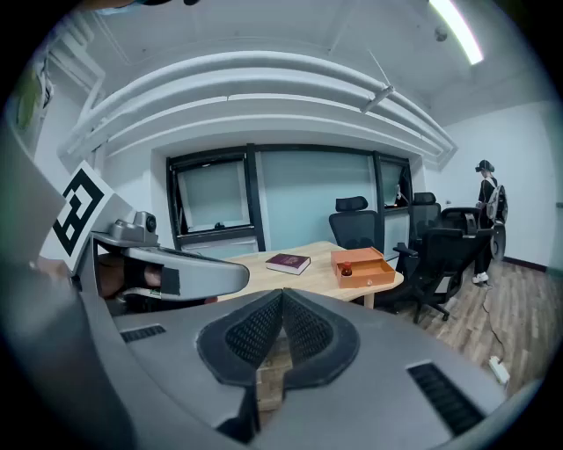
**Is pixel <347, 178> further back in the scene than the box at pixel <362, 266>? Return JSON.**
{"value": true}

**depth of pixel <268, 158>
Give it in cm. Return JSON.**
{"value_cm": 138.6}

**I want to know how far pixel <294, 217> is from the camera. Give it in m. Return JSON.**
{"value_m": 1.510}

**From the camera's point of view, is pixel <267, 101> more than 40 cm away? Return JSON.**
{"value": true}

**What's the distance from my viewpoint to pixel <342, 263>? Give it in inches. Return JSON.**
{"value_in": 23.3}

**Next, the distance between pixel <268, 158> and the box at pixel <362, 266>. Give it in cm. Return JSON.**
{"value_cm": 135.5}

